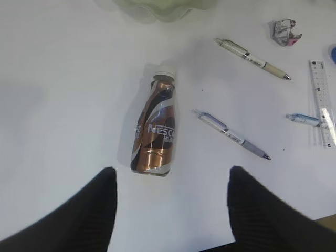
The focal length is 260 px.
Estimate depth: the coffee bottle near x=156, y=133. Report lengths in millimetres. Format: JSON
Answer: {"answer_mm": 356}
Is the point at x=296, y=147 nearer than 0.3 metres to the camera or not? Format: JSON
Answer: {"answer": false}
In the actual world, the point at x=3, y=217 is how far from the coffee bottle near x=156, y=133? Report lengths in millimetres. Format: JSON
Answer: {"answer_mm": 248}
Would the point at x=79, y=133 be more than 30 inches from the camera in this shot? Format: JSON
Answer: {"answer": false}
